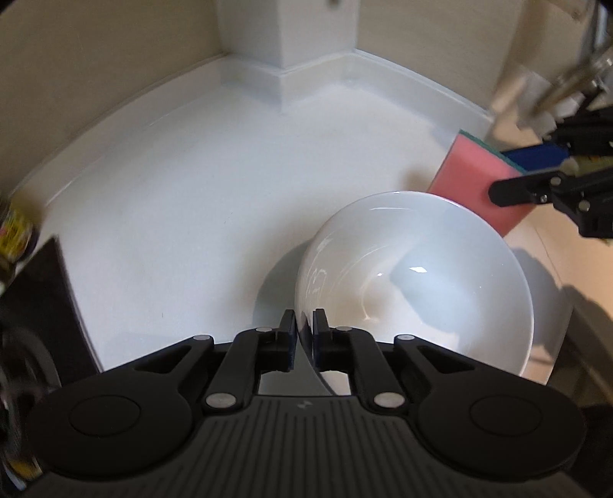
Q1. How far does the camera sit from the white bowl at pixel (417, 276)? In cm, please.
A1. about 20.4cm

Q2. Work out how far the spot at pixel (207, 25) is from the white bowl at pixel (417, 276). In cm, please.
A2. about 45.0cm

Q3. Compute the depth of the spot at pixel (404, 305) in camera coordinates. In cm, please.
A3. about 20.4cm

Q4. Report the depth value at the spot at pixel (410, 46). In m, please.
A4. about 0.304m

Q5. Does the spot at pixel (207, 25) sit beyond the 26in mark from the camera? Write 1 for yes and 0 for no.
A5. 0

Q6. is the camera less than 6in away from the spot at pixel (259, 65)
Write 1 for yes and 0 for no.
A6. 0

